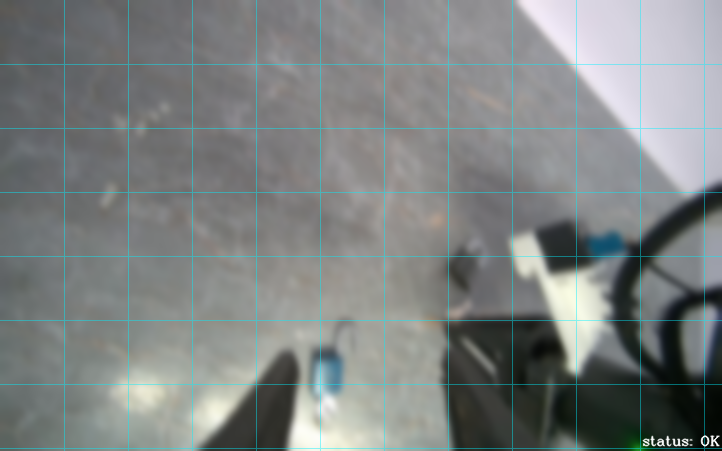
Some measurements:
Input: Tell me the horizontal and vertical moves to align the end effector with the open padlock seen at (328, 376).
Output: left by 0.029 m, then down by 0.108 m
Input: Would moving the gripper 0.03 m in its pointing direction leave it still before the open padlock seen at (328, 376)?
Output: yes
